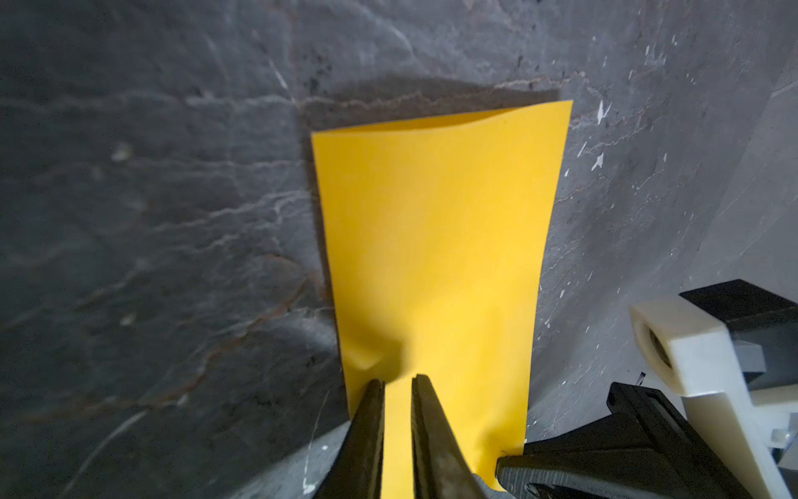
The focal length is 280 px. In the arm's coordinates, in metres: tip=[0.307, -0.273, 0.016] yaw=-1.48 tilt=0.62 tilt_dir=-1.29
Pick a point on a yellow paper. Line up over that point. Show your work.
Yellow paper: pixel (431, 237)
Spot straight below the gripper: (388, 389)
Error right in the picture ≈ 0.015 m
Error up in the picture ≈ 0.051 m
Picture right, in the arm's axes = (cos(yaw), sin(yaw)) = (cos(-1.48), sin(-1.48)) = (0.091, -0.996)
Picture up, in the arm's axes = (-sin(yaw), cos(yaw)) = (0.996, 0.091)
Move = error right * picture right + error up * picture up = 0.015 * (0.091, -0.996) + 0.051 * (0.996, 0.091) = (0.052, -0.010) m
New position = tip + move = (0.307, -0.273) + (0.052, -0.010) = (0.359, -0.283) m
Length of the move = sqrt(0.052^2 + (-0.010)^2) = 0.053 m
Lined up before moving (within 0.02 m)? 0.053 >= 0.02, so no
